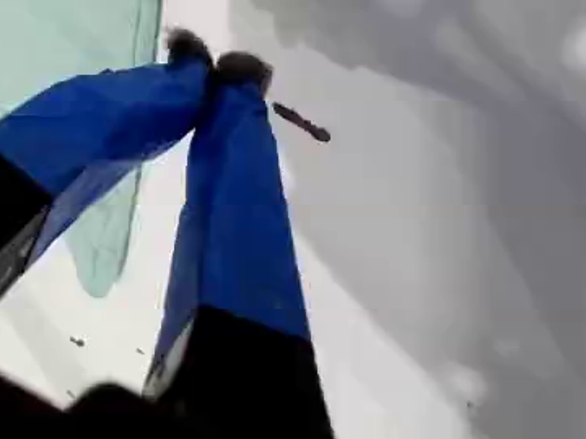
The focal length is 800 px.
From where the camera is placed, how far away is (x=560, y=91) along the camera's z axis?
0.478ft

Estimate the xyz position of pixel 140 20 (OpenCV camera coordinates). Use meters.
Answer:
(-0.043, -0.056, 0.218)

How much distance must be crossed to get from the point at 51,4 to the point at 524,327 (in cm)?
17.0

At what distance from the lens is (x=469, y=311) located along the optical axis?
0.580 feet

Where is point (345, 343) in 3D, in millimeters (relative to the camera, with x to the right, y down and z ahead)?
(13, 31, 207)

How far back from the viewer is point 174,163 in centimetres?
23.2

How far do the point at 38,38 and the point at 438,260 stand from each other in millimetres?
159

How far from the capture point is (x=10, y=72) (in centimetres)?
28.0

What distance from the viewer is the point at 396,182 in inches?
7.02

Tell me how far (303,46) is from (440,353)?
0.249 feet

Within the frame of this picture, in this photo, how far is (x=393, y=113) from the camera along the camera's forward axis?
17.2 centimetres

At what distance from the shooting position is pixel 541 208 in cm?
15.7

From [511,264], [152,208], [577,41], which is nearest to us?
[577,41]

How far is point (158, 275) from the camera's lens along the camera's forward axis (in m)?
0.259

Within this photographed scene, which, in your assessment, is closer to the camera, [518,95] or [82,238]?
[518,95]

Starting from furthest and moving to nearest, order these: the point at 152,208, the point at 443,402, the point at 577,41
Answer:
the point at 152,208 → the point at 443,402 → the point at 577,41

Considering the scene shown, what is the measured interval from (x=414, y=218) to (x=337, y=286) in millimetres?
33

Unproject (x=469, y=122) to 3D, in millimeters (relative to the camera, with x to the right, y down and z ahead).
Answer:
(34, -19, 160)

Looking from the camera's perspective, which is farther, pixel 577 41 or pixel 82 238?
pixel 82 238

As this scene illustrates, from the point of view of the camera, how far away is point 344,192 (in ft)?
0.624

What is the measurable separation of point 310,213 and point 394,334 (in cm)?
3.5

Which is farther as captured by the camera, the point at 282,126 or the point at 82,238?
the point at 82,238
